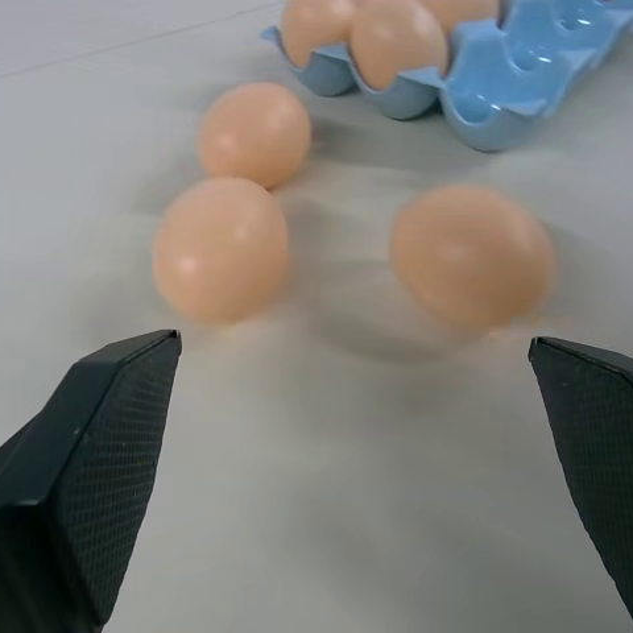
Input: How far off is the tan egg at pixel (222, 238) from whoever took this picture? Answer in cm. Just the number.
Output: 15.3
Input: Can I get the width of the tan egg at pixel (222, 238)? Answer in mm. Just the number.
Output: 42
